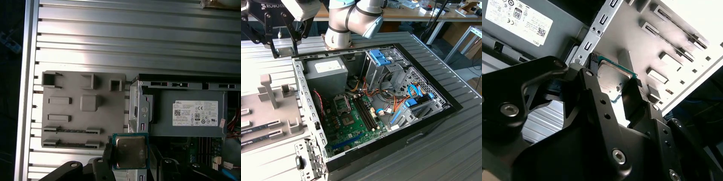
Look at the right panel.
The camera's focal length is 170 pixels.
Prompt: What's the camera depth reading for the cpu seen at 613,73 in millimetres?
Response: I'd say 144 mm.

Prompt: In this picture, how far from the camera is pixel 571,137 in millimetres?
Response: It's roughly 73 mm from the lens.

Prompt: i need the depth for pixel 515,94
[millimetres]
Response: It's about 73 mm away.

